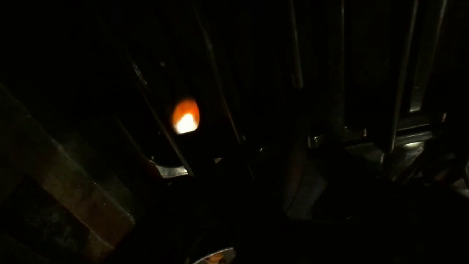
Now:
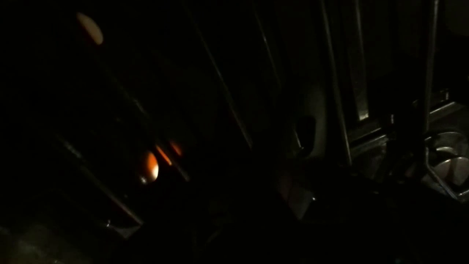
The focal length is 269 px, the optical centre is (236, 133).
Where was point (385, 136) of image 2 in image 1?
[430, 133]
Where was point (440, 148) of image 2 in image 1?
out of view
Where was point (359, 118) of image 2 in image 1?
[410, 109]
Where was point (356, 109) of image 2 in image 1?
[410, 99]
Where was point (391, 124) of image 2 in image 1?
[440, 122]
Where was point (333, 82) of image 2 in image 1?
[401, 67]
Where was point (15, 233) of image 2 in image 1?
[70, 148]
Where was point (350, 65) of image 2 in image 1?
[419, 54]
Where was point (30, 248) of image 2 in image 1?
[79, 165]
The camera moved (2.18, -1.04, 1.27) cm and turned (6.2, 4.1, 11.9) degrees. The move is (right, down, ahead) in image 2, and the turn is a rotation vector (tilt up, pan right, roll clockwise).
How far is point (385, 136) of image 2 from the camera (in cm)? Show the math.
Match in image 1: (430, 133)
Lens distortion: small
Without the rotation = (430, 133) rotated by (-6.2, -4.1, -11.9) degrees = (401, 125)
Shift in x = 401 - 385 = 16 px
Pixels from centre = 401 - 236 = 165 px
Depth = (focal length * move right - pixels from centre * move ahead) / shift = (269 * 2.18 - 165 * 1.27) / 16 = (586.42 - 209.55) / 16 = 376.87 / 16 = 23.6 cm
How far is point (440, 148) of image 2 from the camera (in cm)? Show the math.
Match in image 1: out of view, so can't triangulate
Estimated depth ~ 29.5 cm
